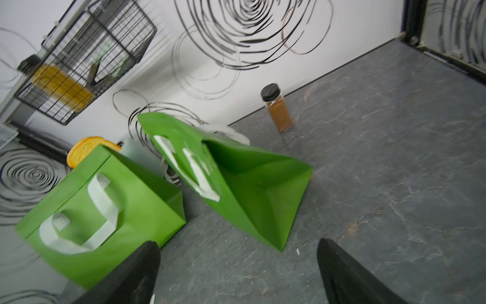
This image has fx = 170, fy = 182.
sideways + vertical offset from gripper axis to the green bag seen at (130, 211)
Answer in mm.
The sideways and vertical offset from the gripper's axis to the green bag seen at (130, 211) is 231 millimeters to the left and 182 millimeters down.
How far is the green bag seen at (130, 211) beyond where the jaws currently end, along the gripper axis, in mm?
Around 206 millimeters to go.
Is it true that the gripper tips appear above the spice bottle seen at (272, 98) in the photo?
No.
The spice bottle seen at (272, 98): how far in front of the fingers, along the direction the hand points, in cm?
The spice bottle seen at (272, 98) is 31.7 centimeters ahead.
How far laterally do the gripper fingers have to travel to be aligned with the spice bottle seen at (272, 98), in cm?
Approximately 7.2 centimeters to the right.
